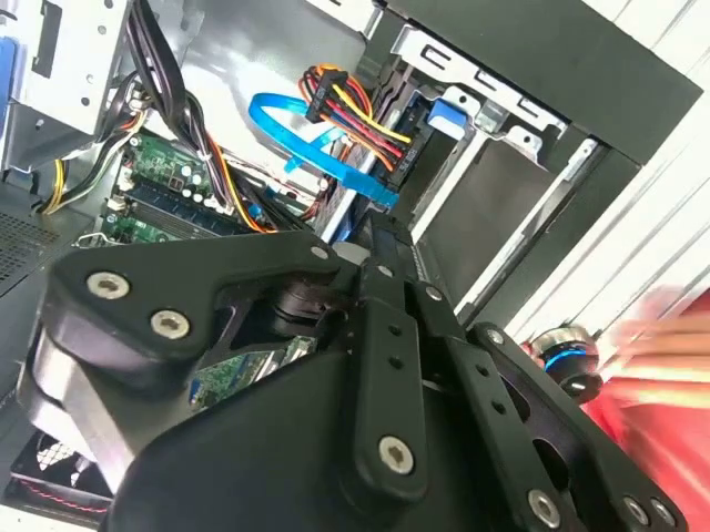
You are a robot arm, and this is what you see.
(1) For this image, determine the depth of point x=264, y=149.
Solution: Roughly 35.8 centimeters
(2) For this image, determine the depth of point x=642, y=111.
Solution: Roughly 18.0 centimeters
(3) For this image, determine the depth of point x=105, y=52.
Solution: Roughly 17.5 centimeters
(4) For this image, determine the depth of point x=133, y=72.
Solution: Roughly 24.8 centimeters
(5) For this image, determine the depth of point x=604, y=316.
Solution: Roughly 45.0 centimeters
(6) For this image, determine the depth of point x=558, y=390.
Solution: Roughly 10.5 centimeters
